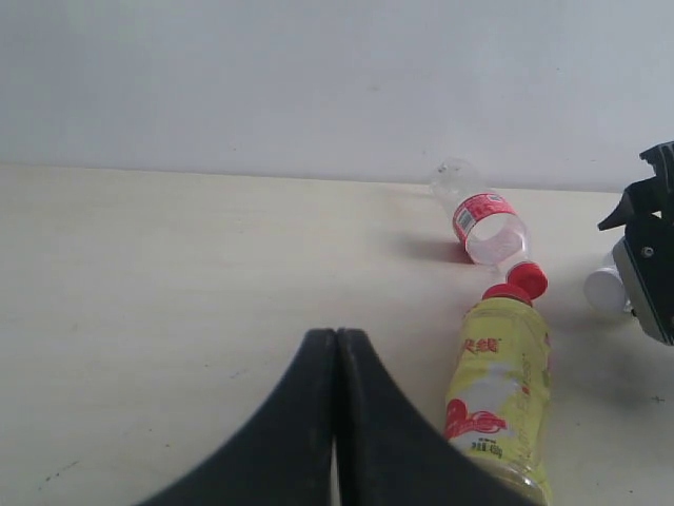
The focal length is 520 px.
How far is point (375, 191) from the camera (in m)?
0.680
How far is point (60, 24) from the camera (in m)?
0.566
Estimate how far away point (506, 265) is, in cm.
50.2
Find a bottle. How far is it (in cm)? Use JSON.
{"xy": [497, 400], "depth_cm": 30.3}
